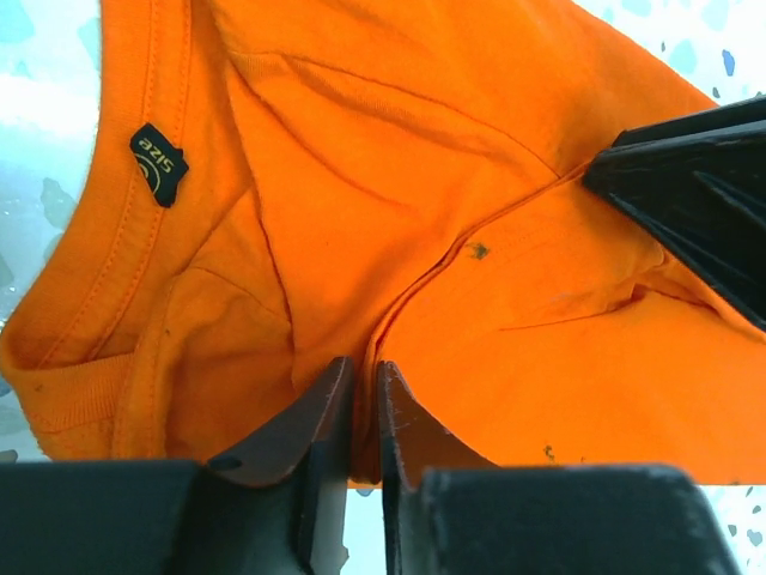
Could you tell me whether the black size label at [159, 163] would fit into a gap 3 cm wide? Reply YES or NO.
YES
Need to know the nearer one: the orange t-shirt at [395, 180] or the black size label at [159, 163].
The nearer one is the black size label.
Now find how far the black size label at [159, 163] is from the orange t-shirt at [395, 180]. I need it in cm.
Approximately 7.4 cm.
